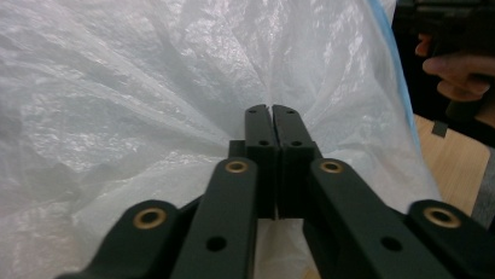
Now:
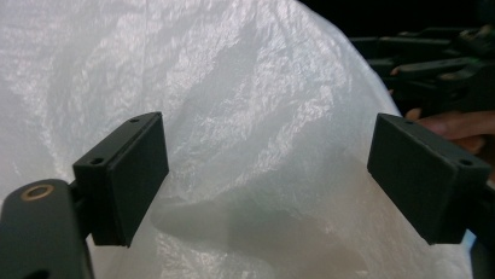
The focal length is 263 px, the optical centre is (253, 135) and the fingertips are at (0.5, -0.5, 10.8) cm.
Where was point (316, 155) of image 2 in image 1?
[368, 127]
